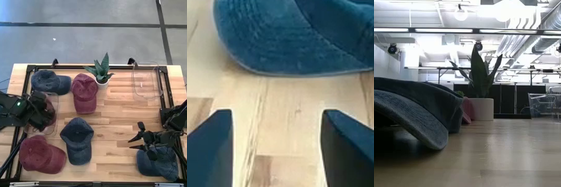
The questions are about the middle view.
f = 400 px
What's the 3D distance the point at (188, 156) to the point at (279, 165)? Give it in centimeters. 21.9 cm.
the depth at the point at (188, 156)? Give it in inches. 3.0 in.
